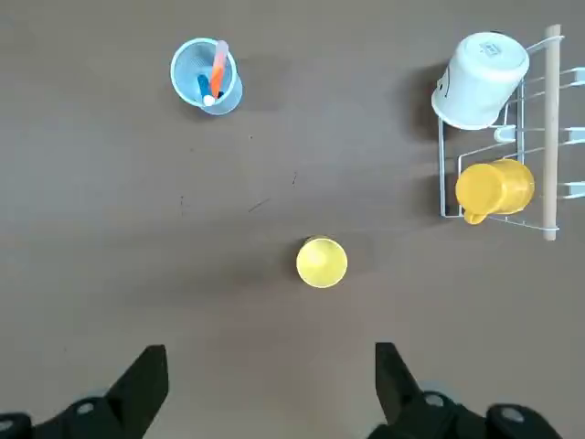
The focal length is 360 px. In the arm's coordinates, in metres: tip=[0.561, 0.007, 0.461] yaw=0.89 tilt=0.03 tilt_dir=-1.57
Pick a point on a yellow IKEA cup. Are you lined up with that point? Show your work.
Yellow IKEA cup: at (322, 260)
Where the gripper would land: (295, 217)
Offset right in the image ≈ 0.042 m
Offset up in the image ≈ -0.057 m
Image right, in the arm's axes = (cos(yaw), sin(yaw)) = (cos(0.89), sin(0.89)) = (0.629, 0.777)
Image up, in the arm's axes = (-sin(yaw), cos(yaw)) = (-0.777, 0.629)
Move = offset right * image right + offset up * image up = 0.042 * (0.629, 0.777) + (-0.057) * (-0.777, 0.629) = (0.071, -0.003) m
Target = tip + move = (0.561, 0.007) + (0.071, -0.003) = (0.632, 0.004) m
Length of the move = sqrt(0.071^2 + (-0.003)^2) = 0.071 m
Lined up (within 0.02 m)? 0.071 >= 0.02, so no
